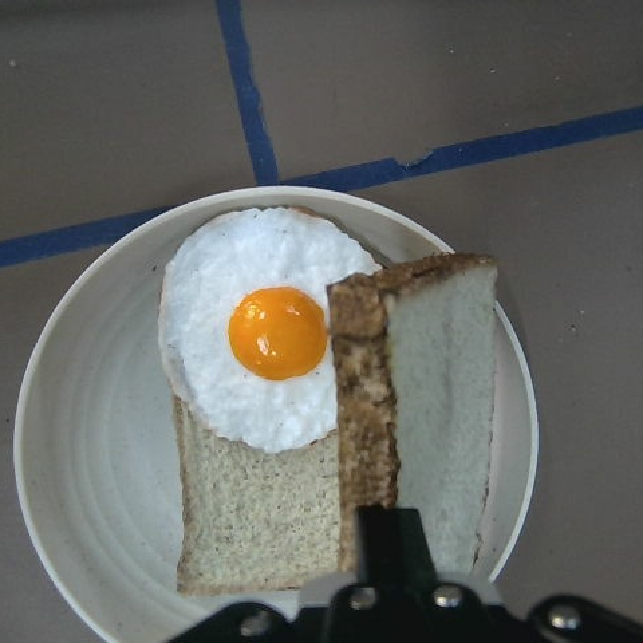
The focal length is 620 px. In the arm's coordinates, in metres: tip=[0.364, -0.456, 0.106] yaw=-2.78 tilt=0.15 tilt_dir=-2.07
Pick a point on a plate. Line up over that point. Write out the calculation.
Plate: at (94, 448)
Spot straight below the gripper: (345, 463)
Error right in the picture ~ -0.099 m
Error up in the picture ~ 0.010 m
Picture right, in the arm's axes = (cos(yaw), sin(yaw)) = (cos(-2.78), sin(-2.78)) = (-0.935, -0.354)
Picture up, in the arm's axes = (-sin(yaw), cos(yaw)) = (0.354, -0.935)
Move = error right * picture right + error up * picture up = -0.099 * (-0.935, -0.354) + 0.010 * (0.354, -0.935) = (0.096, 0.026) m
Target = tip + move = (0.364, -0.456) + (0.096, 0.026) = (0.460, -0.430) m
Distance to move = sqrt(0.096**2 + 0.026**2) = 0.099 m
Lined up to begin with (within 0.02 m)? 0.099 >= 0.02, so no
